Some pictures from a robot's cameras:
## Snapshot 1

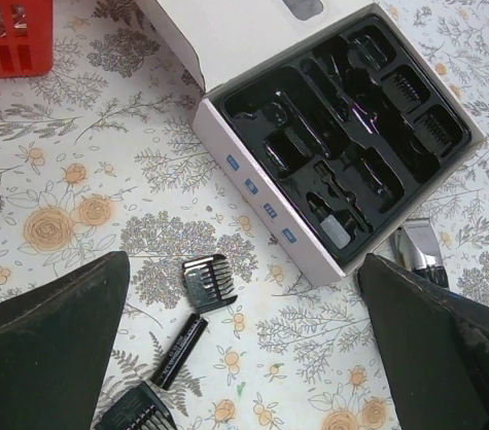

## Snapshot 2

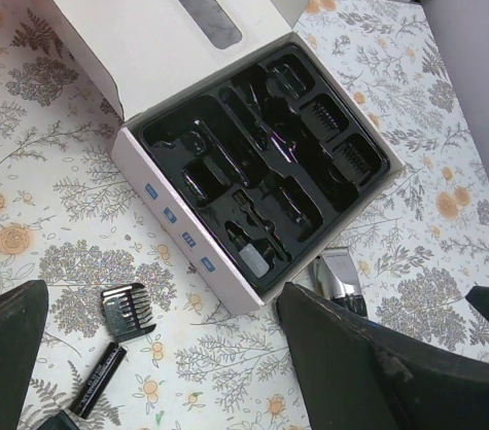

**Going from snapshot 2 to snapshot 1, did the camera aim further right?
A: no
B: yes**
A

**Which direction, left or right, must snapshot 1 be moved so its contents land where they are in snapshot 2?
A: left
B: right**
A

